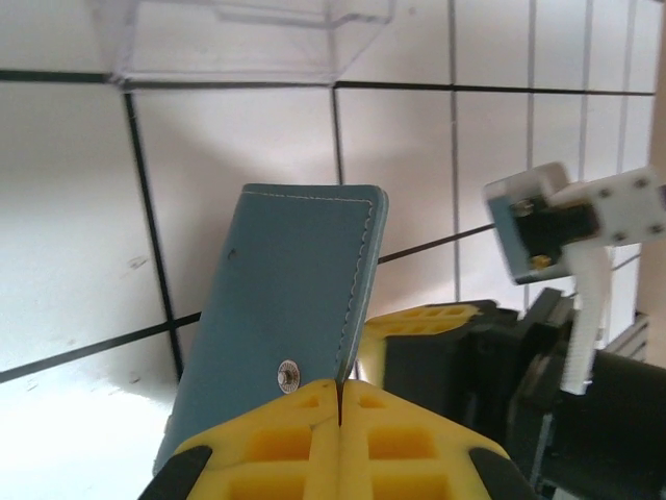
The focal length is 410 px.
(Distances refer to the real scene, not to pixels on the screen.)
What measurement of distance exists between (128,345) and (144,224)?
50mm

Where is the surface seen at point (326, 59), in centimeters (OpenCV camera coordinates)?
(-0.2, -9.7, 20.7)

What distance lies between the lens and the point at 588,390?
0.14 meters

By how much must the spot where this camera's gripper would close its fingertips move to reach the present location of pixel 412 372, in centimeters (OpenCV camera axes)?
(3.3, 1.6, 7.9)

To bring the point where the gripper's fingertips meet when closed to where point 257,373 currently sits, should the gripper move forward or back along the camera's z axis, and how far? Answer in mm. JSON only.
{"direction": "forward", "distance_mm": 21}

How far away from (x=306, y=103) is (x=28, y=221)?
0.13 meters

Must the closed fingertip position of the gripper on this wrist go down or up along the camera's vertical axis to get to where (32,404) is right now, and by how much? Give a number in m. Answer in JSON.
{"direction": "down", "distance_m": 0.022}

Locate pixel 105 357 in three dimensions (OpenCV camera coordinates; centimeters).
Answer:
(-9.0, 4.2, 16.3)

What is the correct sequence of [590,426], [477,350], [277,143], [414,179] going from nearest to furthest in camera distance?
[590,426] < [477,350] < [277,143] < [414,179]

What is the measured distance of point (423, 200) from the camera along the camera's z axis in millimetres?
265

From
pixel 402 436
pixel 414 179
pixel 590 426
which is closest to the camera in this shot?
pixel 402 436

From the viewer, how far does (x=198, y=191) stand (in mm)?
177

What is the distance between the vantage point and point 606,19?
389 millimetres

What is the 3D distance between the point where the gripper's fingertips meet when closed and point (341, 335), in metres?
0.01

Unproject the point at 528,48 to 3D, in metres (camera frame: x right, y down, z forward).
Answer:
(0.152, -0.157, 0.315)

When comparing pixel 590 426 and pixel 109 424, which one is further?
pixel 109 424

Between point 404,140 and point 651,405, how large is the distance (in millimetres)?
175

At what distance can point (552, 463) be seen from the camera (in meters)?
0.15

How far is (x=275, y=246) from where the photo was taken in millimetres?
123

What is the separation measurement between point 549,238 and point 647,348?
634 millimetres

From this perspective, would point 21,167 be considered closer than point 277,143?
Yes

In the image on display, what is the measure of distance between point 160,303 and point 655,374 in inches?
7.50

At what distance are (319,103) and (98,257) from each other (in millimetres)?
125

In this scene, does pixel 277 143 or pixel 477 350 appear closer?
pixel 477 350

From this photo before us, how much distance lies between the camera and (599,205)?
0.436 ft

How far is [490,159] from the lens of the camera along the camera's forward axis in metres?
0.30

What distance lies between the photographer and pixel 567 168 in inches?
15.00
